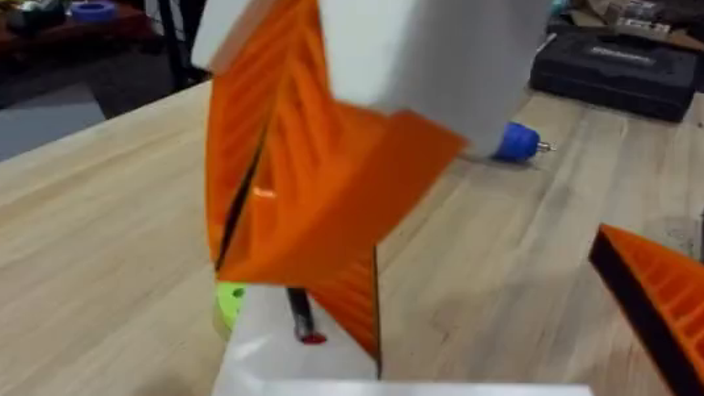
Q: Find the real distance, not the image one, between the spot at (49,163) and the spot at (242,158). Report lengths in millimeters. Digits only.
A: 530
Q: Find the distance between the spot at (415,217) and the camera. Report lengths in millimeters. Digits only.
A: 488
Q: Camera distance of the spot at (232,161)? Report lengths in millimeters. Digits only.
A: 145
Q: I'm trying to figure out if the spot at (229,101) or the spot at (137,159) is closer to the camera. Which?
A: spot at (229,101)
Q: Is the spot at (49,163) less than 1200 mm from the camera? Reply YES or NO.
A: YES
